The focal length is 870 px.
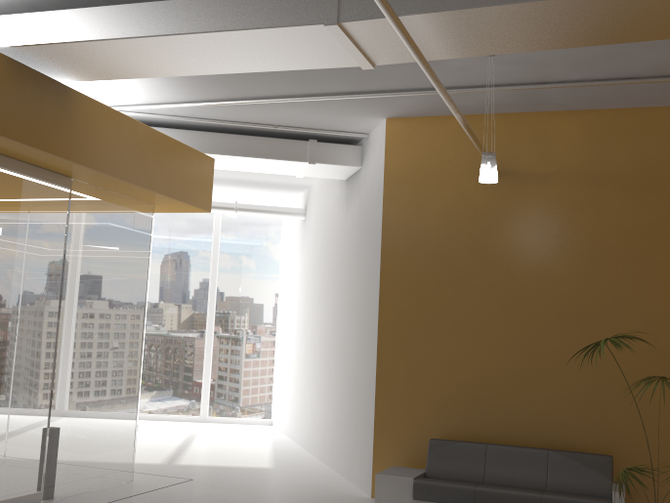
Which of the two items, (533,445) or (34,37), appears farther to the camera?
(533,445)

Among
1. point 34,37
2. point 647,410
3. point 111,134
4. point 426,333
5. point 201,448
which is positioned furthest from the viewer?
point 201,448

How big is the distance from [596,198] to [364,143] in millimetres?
3237

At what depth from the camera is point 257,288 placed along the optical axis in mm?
18207

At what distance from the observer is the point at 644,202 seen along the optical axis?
31.6ft

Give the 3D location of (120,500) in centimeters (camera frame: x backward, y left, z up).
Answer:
(-897, 222, -257)

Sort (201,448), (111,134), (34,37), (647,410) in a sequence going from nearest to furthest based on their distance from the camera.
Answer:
(34,37) → (111,134) → (647,410) → (201,448)

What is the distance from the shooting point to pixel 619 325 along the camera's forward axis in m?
9.56

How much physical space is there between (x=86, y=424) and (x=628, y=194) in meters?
6.39

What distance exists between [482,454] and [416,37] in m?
4.88

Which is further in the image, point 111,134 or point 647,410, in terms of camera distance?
point 647,410

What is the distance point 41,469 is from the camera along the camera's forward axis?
8551 millimetres

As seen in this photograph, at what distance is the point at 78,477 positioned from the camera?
30.0 ft

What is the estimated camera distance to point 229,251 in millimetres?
18160

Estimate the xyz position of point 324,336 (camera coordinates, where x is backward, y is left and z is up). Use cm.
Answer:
(-1338, 16, -130)

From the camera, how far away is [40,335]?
8473 millimetres

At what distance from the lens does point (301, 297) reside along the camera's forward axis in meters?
15.7

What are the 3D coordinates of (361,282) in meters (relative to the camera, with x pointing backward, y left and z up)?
(-11.28, -0.34, -0.40)

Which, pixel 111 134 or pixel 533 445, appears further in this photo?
pixel 533 445

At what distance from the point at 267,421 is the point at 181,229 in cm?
436

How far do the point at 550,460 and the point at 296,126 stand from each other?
16.7 feet

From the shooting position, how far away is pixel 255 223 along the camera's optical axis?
18334 mm

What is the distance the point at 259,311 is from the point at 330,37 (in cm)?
1211
